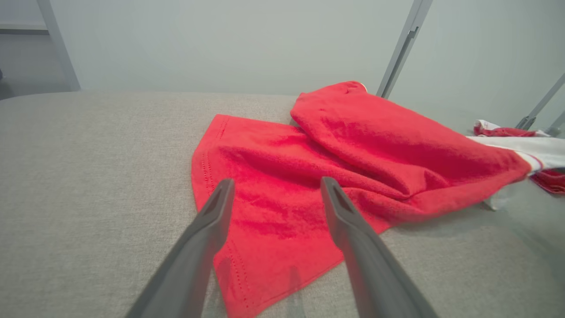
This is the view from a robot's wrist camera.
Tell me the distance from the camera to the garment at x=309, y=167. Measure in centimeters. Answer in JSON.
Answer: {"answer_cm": 20.2}
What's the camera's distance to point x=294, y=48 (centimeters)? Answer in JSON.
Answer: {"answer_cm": 62.0}
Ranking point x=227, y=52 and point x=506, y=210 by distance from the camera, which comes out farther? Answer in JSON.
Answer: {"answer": "point x=227, y=52"}
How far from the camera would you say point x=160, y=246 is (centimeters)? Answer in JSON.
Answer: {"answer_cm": 15.2}
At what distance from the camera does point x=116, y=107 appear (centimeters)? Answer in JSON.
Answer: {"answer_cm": 29.5}
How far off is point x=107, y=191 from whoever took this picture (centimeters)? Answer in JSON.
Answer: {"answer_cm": 18.0}
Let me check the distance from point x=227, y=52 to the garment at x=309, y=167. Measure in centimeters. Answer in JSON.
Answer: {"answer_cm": 50.8}
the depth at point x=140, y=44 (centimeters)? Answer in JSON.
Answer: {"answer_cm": 52.8}
